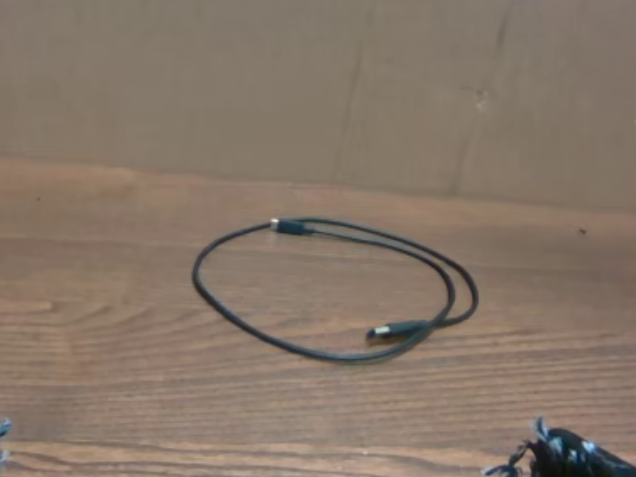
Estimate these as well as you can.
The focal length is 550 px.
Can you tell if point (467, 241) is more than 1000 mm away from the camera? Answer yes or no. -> no
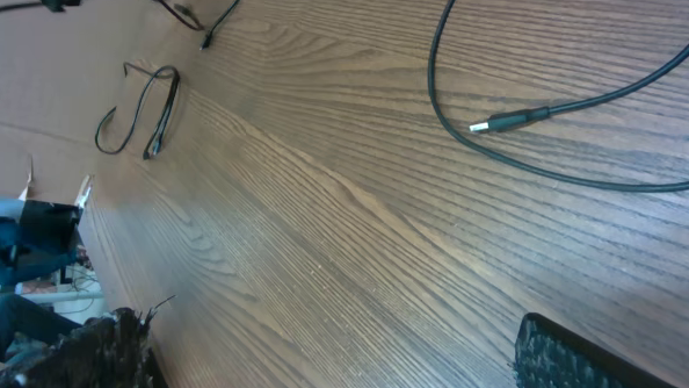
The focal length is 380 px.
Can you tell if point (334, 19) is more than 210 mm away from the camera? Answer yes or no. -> yes
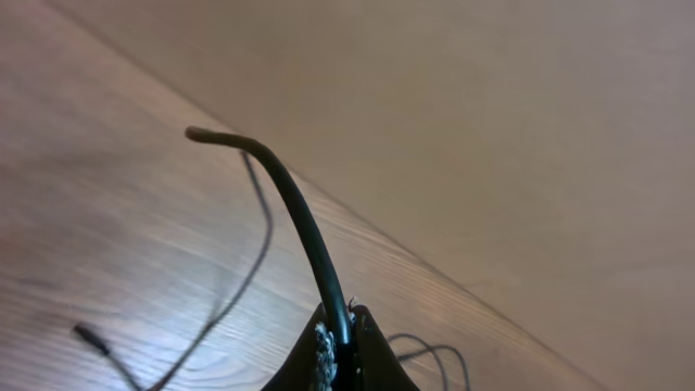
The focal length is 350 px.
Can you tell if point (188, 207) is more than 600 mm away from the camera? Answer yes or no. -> no
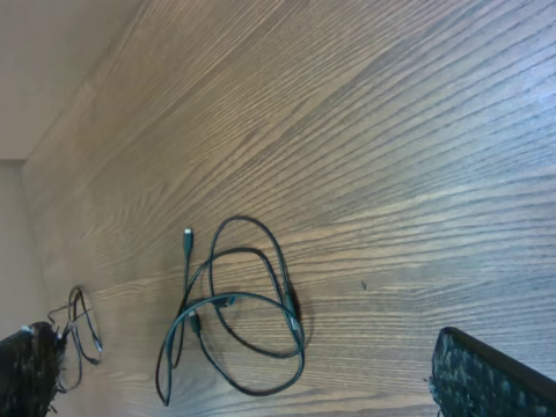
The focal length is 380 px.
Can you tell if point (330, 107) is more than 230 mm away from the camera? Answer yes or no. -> yes
